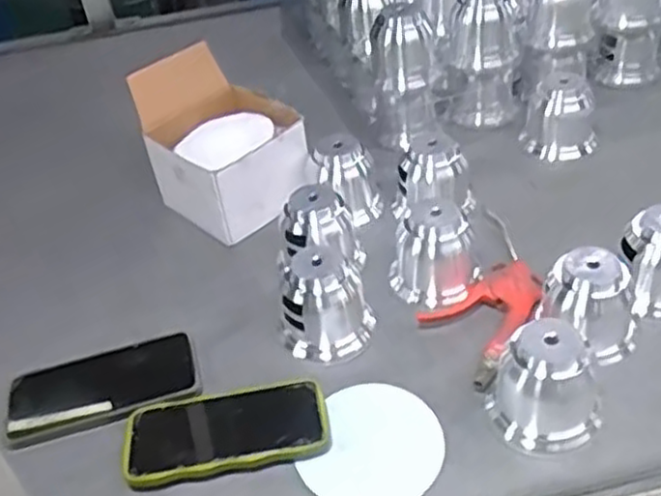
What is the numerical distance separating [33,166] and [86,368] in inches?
21.38

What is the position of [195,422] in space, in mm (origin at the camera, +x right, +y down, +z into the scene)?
(-113, 146, 624)

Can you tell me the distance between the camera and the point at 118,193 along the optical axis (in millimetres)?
1077

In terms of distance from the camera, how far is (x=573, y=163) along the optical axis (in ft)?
2.956

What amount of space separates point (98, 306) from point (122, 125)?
377 mm

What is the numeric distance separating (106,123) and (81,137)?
4.7 cm

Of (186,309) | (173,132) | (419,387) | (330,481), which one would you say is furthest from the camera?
(173,132)

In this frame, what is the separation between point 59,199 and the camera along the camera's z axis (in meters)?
1.101

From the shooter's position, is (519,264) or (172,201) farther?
(172,201)

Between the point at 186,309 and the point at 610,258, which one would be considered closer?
the point at 610,258

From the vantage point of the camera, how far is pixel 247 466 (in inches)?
23.34

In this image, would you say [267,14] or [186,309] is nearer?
[186,309]

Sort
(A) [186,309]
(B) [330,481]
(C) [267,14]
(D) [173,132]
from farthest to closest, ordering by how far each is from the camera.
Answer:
(C) [267,14]
(D) [173,132]
(A) [186,309]
(B) [330,481]

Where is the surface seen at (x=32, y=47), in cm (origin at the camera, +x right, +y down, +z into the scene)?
(-55.5, -37.3, 138.9)

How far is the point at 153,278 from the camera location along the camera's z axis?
846 mm

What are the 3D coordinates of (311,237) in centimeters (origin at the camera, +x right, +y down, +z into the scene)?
(-1.8, -1.0, 71.7)

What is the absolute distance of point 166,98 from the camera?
87.4 centimetres

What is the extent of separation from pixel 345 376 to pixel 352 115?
0.496 meters

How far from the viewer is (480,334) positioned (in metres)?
0.690

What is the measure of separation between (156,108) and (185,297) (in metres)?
0.227

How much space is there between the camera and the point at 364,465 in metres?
0.583

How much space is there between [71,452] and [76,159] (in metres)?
0.609

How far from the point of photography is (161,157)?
2.717 ft
